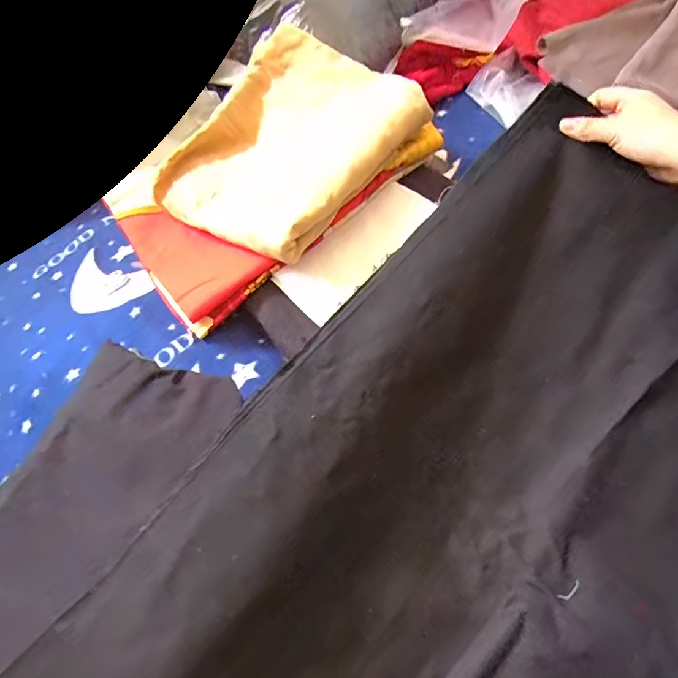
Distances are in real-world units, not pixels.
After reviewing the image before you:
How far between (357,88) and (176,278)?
1.036ft

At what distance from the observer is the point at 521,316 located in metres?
0.40

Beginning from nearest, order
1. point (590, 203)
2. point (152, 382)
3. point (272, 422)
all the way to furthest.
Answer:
point (272, 422) → point (152, 382) → point (590, 203)

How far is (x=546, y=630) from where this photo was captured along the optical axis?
30.3cm

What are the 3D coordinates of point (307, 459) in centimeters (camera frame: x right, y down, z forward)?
(-2.3, 8.6, 31.8)

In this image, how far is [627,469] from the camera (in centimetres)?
34.9

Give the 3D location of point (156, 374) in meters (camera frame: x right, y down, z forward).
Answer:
(-0.152, 0.029, 0.370)

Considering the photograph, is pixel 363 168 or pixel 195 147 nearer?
pixel 363 168

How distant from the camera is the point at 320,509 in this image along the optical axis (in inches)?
12.35

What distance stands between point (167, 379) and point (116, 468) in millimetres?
77

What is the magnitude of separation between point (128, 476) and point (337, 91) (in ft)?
1.60

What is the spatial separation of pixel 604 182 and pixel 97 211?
0.64 metres

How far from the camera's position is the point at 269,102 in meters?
0.56

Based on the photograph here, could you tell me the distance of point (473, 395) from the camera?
36.6 cm

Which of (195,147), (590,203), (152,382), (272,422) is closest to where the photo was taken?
(272,422)

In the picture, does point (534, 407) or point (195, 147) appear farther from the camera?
point (195, 147)

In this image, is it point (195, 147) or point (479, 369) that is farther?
point (195, 147)

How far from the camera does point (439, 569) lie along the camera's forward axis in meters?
0.33

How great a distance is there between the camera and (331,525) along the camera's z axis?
0.32 meters

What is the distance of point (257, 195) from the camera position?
49.9cm

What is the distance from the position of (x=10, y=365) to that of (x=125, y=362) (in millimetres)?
260

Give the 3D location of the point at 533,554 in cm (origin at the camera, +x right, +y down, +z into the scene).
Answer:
(14.1, 15.7, 32.3)

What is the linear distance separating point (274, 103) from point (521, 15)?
1.295ft
